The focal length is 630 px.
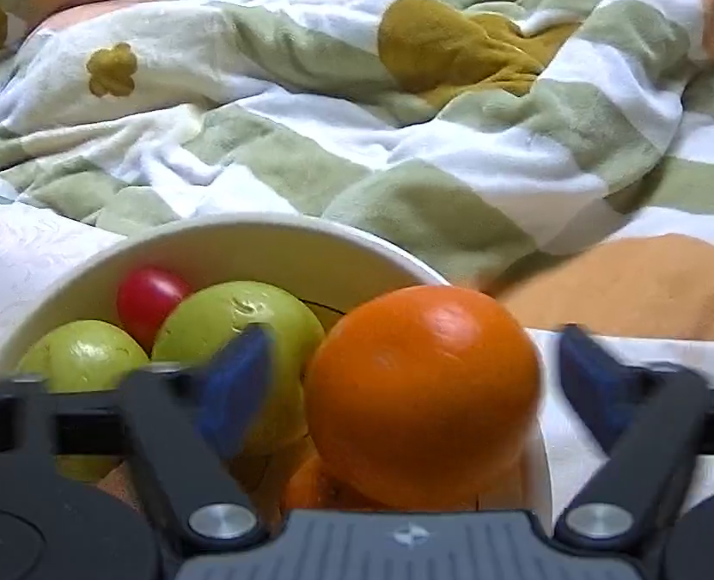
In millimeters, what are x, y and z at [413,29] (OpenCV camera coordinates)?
(49, -229, 533)

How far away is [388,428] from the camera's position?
114 millimetres

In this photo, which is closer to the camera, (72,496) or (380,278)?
(72,496)

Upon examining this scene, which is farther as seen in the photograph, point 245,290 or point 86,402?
point 245,290

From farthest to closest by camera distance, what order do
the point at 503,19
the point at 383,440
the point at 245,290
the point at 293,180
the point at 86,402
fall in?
the point at 503,19 > the point at 293,180 > the point at 245,290 > the point at 383,440 > the point at 86,402

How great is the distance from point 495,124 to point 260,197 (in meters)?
0.190

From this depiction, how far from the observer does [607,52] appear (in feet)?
1.532

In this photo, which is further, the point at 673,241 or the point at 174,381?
the point at 673,241

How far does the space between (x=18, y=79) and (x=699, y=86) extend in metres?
0.741

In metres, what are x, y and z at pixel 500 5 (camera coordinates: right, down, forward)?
(0.150, -0.297, 0.615)

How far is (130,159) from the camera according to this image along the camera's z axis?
0.583 metres

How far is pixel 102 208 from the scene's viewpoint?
55.4 cm

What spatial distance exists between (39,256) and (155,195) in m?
0.265

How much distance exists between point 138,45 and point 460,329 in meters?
0.612

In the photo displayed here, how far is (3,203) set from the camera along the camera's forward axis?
12.85 inches

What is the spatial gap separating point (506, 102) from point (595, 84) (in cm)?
7.2

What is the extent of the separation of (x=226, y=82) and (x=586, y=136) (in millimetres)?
355

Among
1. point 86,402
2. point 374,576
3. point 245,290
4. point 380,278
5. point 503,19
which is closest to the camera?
point 374,576

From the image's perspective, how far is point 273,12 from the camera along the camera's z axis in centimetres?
60.2

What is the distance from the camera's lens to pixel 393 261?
7.93 inches

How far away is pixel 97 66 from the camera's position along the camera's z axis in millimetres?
615

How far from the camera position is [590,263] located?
1.303 feet

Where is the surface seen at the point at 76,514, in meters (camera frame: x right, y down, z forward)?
(-0.029, 0.024, 0.060)
